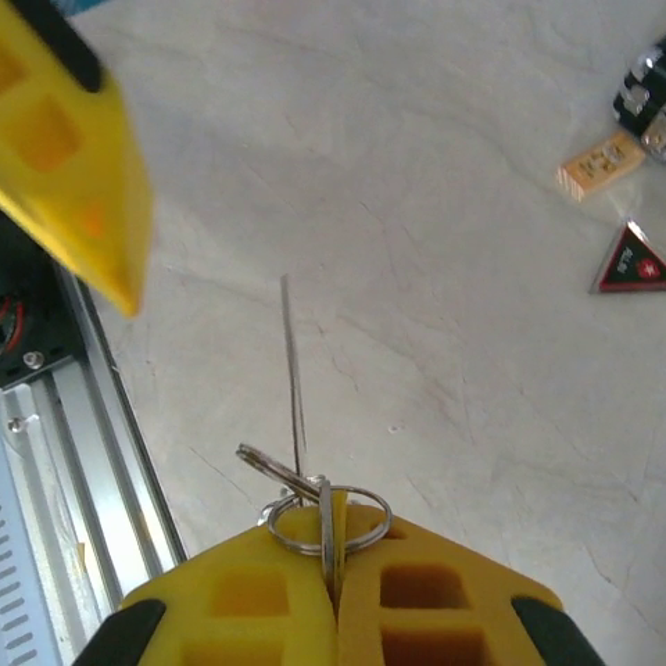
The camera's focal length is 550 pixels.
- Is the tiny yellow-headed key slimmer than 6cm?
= Yes.
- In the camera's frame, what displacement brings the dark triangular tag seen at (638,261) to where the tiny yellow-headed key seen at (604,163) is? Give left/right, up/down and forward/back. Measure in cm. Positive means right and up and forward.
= (-1.4, +7.9, +2.1)
